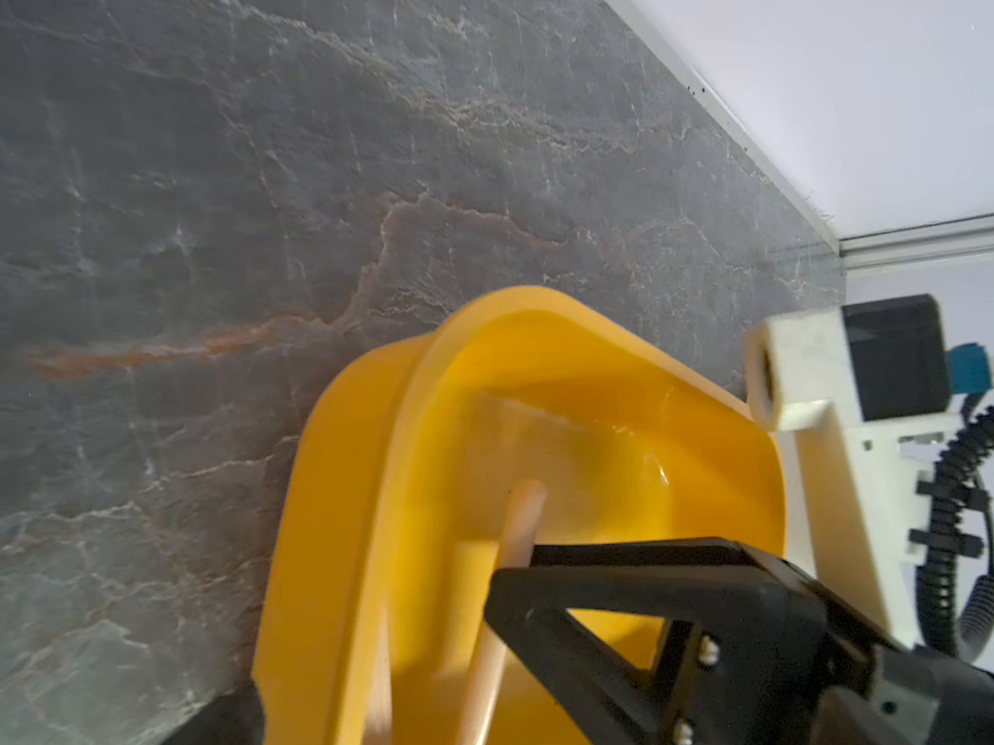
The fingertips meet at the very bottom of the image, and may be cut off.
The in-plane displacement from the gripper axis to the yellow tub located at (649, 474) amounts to 6.7cm to the right and 7.1cm down.
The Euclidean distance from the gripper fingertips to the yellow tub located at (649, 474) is 20.5cm.
